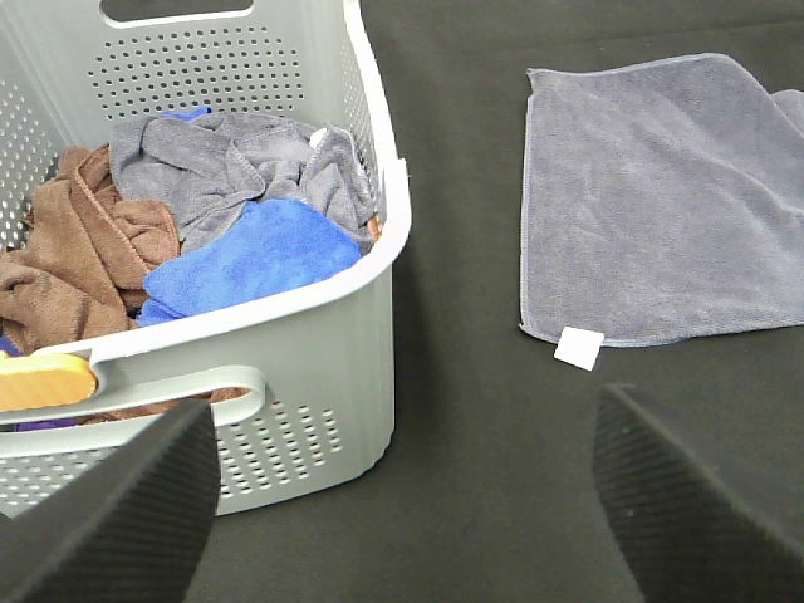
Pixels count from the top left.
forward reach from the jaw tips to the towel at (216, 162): 38.0 cm
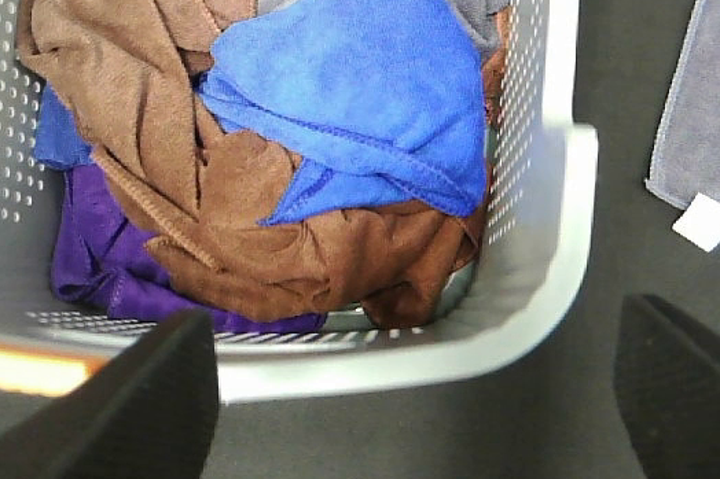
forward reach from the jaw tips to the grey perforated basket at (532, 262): 10.3 cm
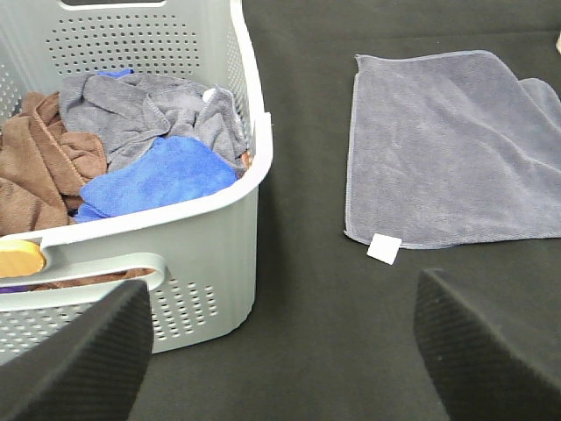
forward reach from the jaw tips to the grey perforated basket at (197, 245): 12.1 cm
